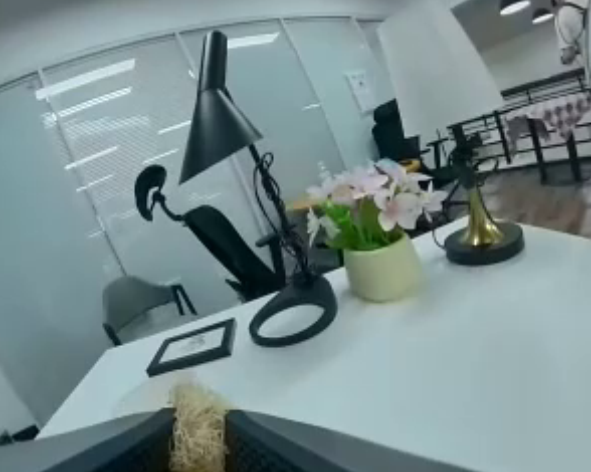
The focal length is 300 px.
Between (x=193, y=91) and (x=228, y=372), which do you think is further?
(x=193, y=91)

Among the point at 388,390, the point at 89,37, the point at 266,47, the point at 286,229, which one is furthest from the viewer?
the point at 266,47

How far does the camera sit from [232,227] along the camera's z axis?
89.9 centimetres

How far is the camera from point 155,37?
1899mm

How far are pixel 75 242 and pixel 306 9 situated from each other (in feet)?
9.61

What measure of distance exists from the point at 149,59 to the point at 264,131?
3.354ft

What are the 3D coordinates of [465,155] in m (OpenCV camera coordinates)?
(0.252, -0.118, 0.444)

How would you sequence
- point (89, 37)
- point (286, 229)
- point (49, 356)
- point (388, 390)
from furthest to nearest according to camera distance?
point (89, 37) → point (49, 356) → point (286, 229) → point (388, 390)

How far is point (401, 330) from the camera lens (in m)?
0.37

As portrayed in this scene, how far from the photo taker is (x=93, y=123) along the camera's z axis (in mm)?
1663

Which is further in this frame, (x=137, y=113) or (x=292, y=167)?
(x=292, y=167)

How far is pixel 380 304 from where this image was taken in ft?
1.46

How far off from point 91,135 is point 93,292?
1051mm

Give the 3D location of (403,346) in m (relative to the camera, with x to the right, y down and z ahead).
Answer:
(0.125, 0.121, 0.338)

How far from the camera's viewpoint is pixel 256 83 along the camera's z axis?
235.5 centimetres

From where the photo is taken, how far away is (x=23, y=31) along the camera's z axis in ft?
4.40

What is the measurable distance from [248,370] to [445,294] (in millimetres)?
284

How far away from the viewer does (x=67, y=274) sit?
153.8 cm

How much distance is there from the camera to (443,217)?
107.65 inches

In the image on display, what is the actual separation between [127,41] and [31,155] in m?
1.07

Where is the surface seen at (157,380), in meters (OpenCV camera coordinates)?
(-0.205, 0.227, 0.405)

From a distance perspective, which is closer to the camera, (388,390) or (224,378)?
(388,390)

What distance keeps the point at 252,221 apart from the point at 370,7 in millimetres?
2984
